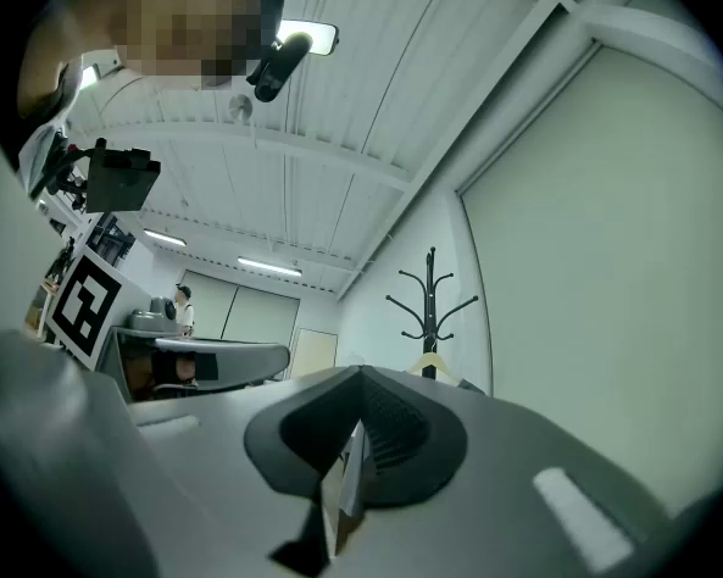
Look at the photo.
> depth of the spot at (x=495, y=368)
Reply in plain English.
Estimated at 0.82 m.
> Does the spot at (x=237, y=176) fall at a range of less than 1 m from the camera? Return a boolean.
False
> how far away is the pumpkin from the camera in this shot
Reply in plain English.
I don't see any pumpkin in this image.
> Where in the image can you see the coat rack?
(x=432, y=305)
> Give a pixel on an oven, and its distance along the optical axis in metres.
I don't see an oven.
